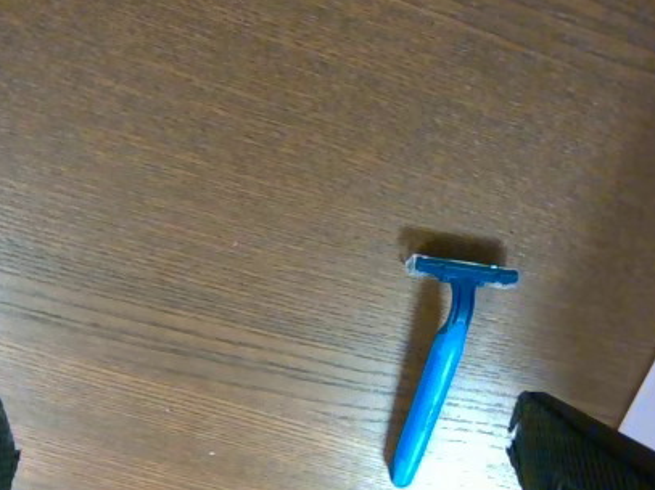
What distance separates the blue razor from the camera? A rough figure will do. 20 cm or so.
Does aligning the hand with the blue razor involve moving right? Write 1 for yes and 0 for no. 1
